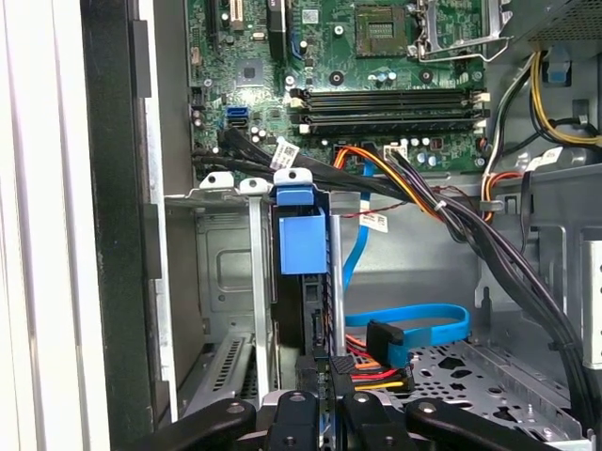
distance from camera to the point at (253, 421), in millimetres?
105
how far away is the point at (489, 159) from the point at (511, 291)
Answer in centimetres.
13.7
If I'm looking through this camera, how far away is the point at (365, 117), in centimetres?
29.8
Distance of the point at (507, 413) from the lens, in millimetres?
216
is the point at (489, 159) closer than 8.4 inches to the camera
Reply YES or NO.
NO.
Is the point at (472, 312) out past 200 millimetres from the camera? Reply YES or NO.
YES.
